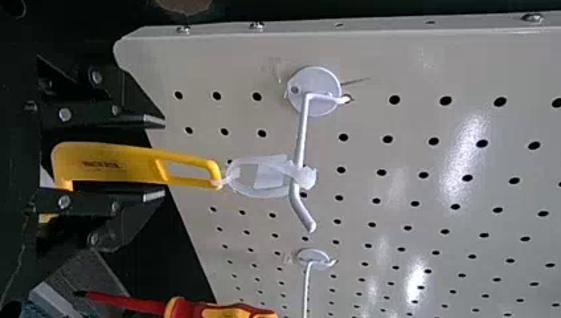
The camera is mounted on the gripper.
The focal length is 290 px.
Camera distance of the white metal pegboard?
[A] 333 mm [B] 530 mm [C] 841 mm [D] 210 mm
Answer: D
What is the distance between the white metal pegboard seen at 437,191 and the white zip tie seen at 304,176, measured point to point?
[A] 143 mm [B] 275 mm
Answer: A
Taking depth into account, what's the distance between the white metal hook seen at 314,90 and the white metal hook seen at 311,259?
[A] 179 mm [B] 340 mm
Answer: A
